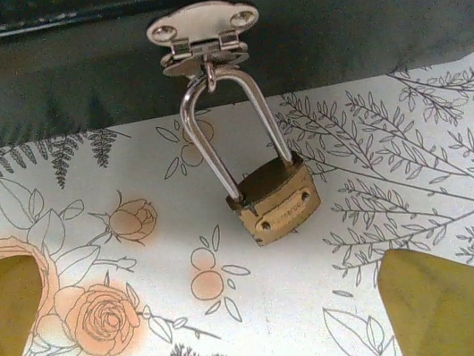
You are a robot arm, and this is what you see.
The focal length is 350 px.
Q: How far away does the padlock @ [275, 198] sit from the point where this was shot in metres? Tell me briefly.
A: Around 0.117 m.
Q: What width must the gripper clear to close on the padlock @ [275, 198] in metres? Tell me briefly.
A: Looks like 0.025 m.
